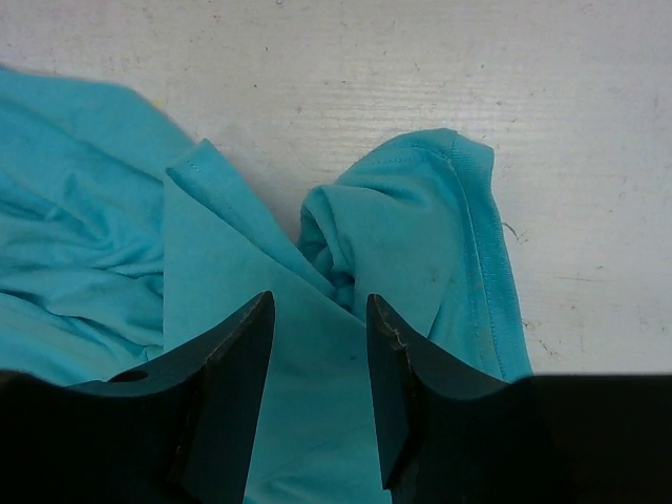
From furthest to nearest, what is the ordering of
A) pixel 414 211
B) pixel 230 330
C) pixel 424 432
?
1. pixel 414 211
2. pixel 230 330
3. pixel 424 432

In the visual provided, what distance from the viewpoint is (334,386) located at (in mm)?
176

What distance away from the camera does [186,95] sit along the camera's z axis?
201 millimetres

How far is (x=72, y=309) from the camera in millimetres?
199

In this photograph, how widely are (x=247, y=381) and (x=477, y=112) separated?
6.13 inches

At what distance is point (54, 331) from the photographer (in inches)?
8.05

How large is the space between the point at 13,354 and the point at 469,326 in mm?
239

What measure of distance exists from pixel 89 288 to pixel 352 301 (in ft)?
0.436

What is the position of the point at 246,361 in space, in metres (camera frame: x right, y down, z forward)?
(-0.023, 0.027, 0.106)

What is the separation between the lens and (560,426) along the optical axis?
33mm

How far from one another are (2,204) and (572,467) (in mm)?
259

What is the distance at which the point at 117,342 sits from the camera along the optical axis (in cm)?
19.6

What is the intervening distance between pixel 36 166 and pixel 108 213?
41mm

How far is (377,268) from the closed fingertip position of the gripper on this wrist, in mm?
29

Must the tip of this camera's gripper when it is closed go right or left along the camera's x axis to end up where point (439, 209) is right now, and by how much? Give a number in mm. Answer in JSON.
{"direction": "right", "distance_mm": 50}

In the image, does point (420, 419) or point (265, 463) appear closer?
point (420, 419)

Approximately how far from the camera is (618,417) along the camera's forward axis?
1.29 inches

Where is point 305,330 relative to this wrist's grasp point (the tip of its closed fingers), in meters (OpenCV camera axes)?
(-0.006, 0.012, 0.016)

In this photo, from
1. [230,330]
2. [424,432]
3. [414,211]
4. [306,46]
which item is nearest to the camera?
[424,432]

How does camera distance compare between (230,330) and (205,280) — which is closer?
(230,330)

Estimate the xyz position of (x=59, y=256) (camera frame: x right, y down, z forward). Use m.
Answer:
(-0.144, -0.001, 0.211)

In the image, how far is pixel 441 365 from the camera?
3.36 inches

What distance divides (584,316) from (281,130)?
0.572 feet

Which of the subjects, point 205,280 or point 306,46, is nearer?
point 205,280

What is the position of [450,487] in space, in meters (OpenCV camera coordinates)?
(0.016, 0.033, 0.058)

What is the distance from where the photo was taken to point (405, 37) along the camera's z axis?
0.186 metres

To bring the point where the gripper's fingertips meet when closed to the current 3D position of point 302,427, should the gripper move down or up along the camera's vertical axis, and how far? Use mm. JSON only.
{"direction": "down", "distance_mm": 58}
